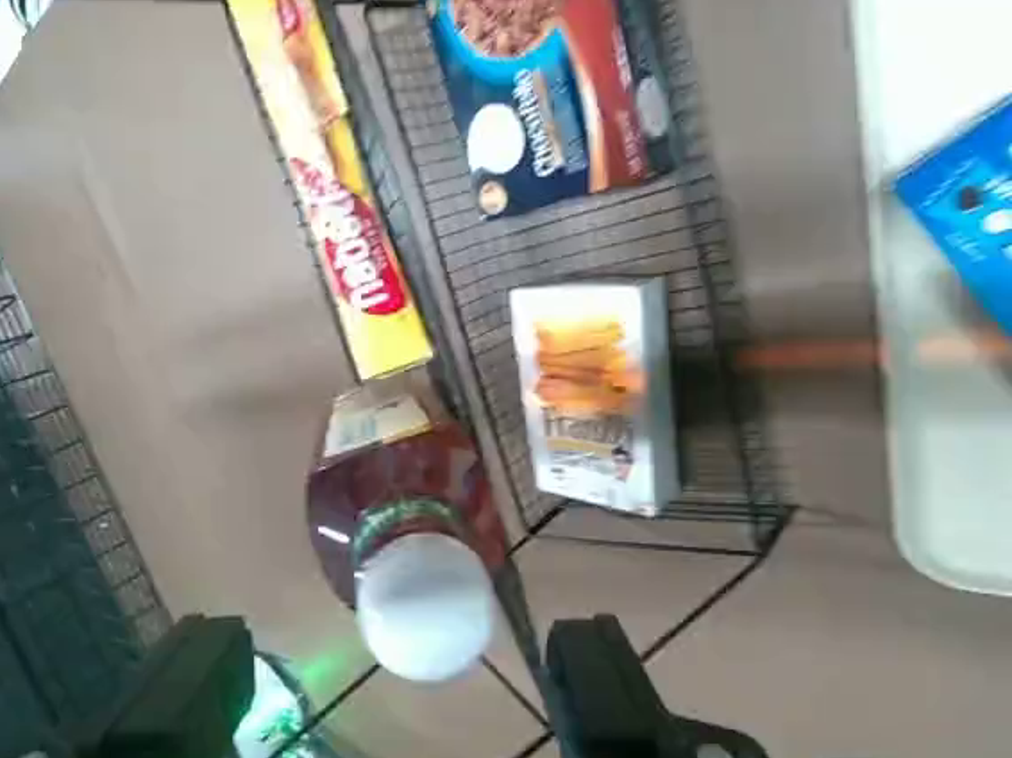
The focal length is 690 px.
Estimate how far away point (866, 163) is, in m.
0.357
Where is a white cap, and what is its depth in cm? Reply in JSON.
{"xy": [426, 606], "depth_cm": 19.8}
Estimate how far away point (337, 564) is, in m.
0.264
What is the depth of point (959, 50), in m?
0.320
